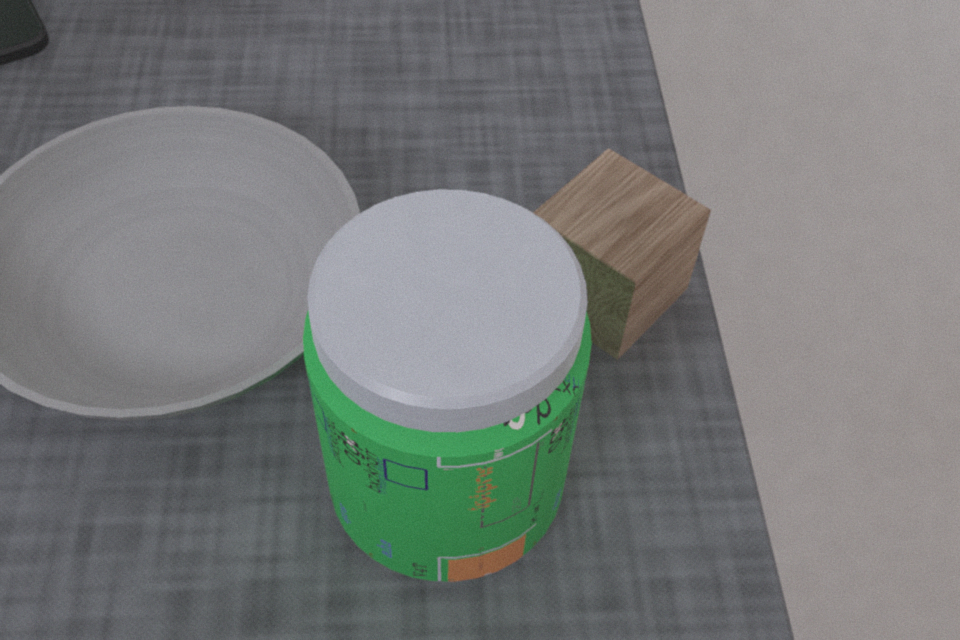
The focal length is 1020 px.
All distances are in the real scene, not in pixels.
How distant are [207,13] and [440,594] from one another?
319 mm

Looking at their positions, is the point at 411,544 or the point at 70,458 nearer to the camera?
the point at 411,544

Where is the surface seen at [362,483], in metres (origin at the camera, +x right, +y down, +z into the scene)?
(-0.033, 0.046, 0.287)

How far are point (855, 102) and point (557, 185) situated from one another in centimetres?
113.7

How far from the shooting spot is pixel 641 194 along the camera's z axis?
1.221 ft

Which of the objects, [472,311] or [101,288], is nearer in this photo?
[472,311]

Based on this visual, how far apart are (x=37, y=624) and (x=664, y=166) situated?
0.987 ft

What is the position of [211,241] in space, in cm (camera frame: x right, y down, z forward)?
(-10.7, -3.1, 40.9)

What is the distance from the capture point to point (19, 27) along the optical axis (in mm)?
478

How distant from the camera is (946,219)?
51.29 inches

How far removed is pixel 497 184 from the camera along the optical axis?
0.438m

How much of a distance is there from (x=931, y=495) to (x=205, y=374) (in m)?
0.914

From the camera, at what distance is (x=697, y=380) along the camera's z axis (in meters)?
0.380

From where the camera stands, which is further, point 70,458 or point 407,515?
point 70,458

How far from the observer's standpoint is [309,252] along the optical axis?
15.61 inches

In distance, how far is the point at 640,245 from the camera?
0.357 metres

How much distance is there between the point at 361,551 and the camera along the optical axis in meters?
0.336

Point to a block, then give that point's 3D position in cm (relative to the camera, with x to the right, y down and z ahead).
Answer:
[627,245], at (5.2, -2.6, 35.7)
